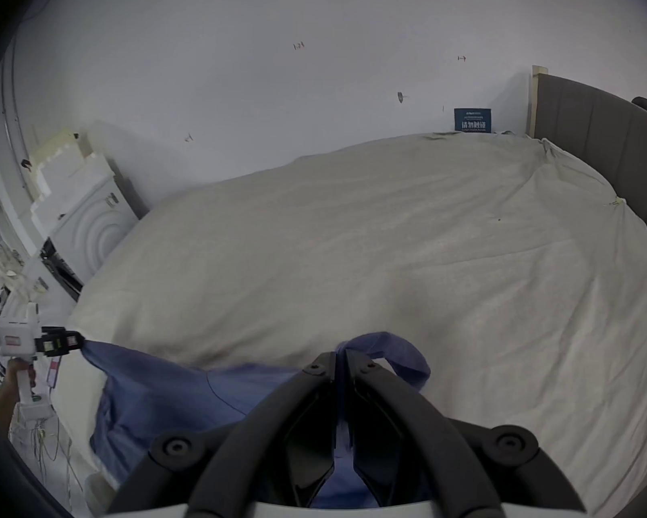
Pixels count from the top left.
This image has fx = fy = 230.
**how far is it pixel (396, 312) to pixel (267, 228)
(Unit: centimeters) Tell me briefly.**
The 3D distance between pixel (396, 312) and pixel (267, 228) comes to 36.9 cm.

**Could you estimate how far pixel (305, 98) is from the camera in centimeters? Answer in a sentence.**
As far as I can tell, pixel (305, 98) is 76.1 cm from the camera.

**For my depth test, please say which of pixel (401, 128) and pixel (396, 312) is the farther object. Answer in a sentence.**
Between pixel (401, 128) and pixel (396, 312), the greater distance from the camera belongs to pixel (401, 128).

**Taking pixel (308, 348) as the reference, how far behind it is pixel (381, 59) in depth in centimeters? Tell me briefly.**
The extra depth of pixel (381, 59) over pixel (308, 348) is 31.2 cm.

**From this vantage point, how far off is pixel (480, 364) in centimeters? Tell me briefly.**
In camera coordinates, pixel (480, 364) has a depth of 21.7 cm.

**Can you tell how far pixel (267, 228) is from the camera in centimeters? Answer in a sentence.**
In this image, the depth of pixel (267, 228) is roughly 54.4 cm.

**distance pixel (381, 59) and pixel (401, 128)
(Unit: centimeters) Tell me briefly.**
The distance from pixel (381, 59) to pixel (401, 128) is 29.6 cm.

